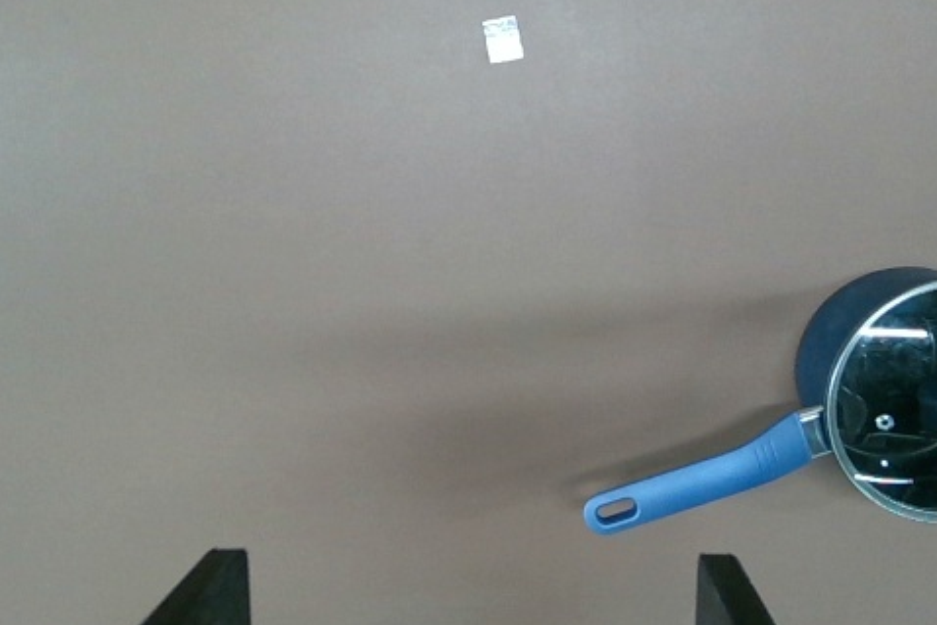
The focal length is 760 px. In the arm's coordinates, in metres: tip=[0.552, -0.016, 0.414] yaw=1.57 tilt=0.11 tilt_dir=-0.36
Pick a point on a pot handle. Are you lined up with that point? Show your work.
Pot handle: pixel (704, 482)
Where the gripper would land: (531, 257)
Gap right in the picture ~ 0.115 m
Gap up in the picture ~ -0.137 m
Picture right, in the arm's axes = (cos(yaw), sin(yaw)) = (cos(1.57), sin(1.57)) = (0.001, 1.000)
Picture up, in the arm's axes = (-sin(yaw), cos(yaw)) = (-1.000, 0.001)
Move = gap right * picture right + gap up * picture up = 0.115 * (0.001, 1.000) + (-0.137) * (-1.000, 0.001) = (0.137, 0.115) m
New position = tip + move = (0.552, -0.016) + (0.137, 0.115) = (0.689, 0.099) m
Distance to move = sqrt(0.137**2 + 0.115**2) = 0.179 m
Lined up (within 0.02 m)? 0.179 >= 0.02, so no
